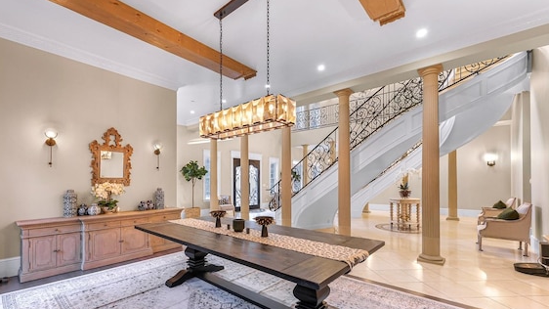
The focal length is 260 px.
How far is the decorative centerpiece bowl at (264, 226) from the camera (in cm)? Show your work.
Opposite edges: (264, 215), (264, 237)
Physical span ≈ 23.4 cm
Apparent span = 237 - 215 = 22 px
Distance from the camera = focal length · physical span / apparent span = 260 · 23.4 / 22 = 276.5 cm
